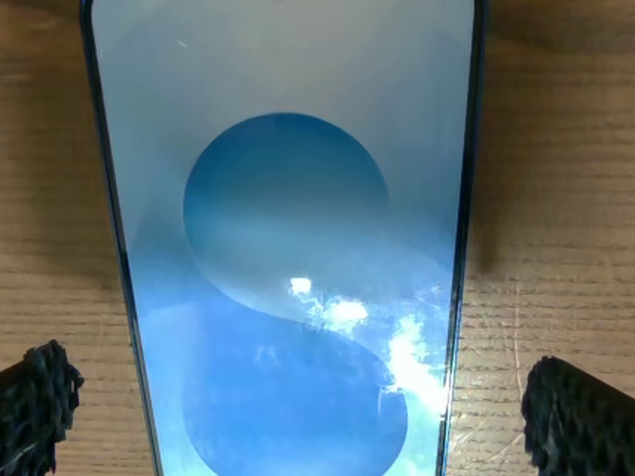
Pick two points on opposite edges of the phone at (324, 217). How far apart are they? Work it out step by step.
Actual span ≈ 7.5 cm
Edge pixels: (113, 217), (467, 217)
Span in the image = 467 - 113 = 354 px
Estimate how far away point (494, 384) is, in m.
0.124
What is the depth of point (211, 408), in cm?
11.9
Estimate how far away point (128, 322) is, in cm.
11.4
